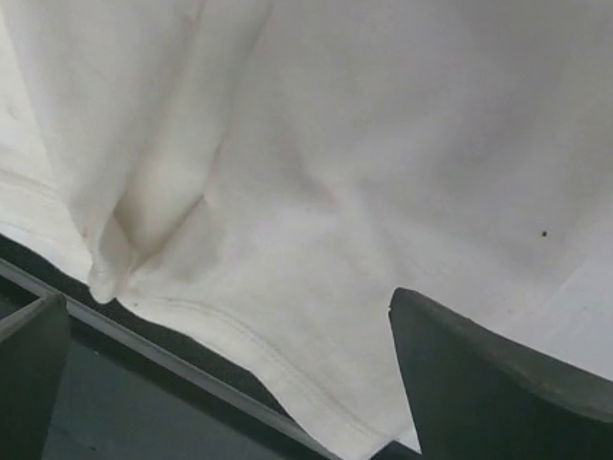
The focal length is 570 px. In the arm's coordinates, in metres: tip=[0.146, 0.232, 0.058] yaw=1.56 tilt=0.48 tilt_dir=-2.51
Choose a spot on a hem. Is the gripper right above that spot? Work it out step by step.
Hem: at (229, 333)
Where the gripper would land: (276, 215)
Error right in the image ≈ -0.015 m
Error up in the image ≈ -0.050 m
Image right, in the arm's axes = (cos(yaw), sin(yaw)) = (cos(1.56), sin(1.56)) = (0.011, 1.000)
Image up, in the arm's axes = (-sin(yaw), cos(yaw)) = (-1.000, 0.011)
Move = error right × image right + error up × image up = -0.015 × (0.011, 1.000) + (-0.050) × (-1.000, 0.011) = (0.050, -0.016) m
Target = tip + move = (0.146, 0.232) + (0.050, -0.016) = (0.196, 0.216) m
Length of the move = √(0.050² + (-0.016)²) = 0.052 m
Lined up (within 0.02 m)? 0.052 ≥ 0.02, so no
